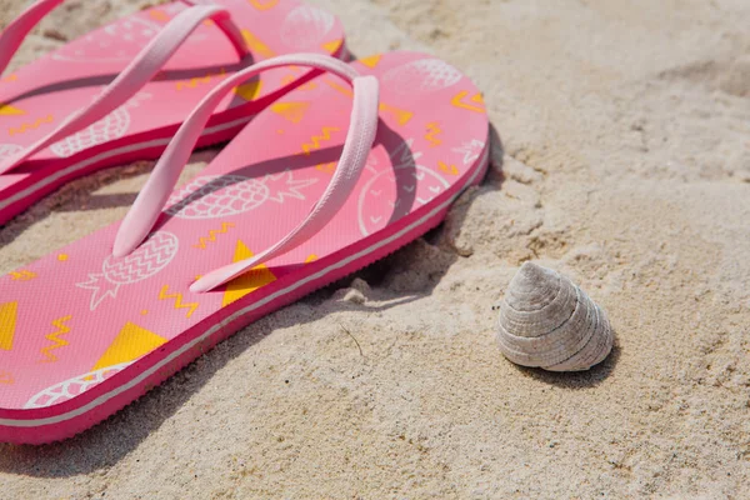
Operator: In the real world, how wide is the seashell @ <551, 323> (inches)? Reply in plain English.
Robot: Something like 1.5 inches.
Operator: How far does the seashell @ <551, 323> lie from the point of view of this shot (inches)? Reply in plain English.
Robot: The seashell @ <551, 323> sits about 14.2 inches away.
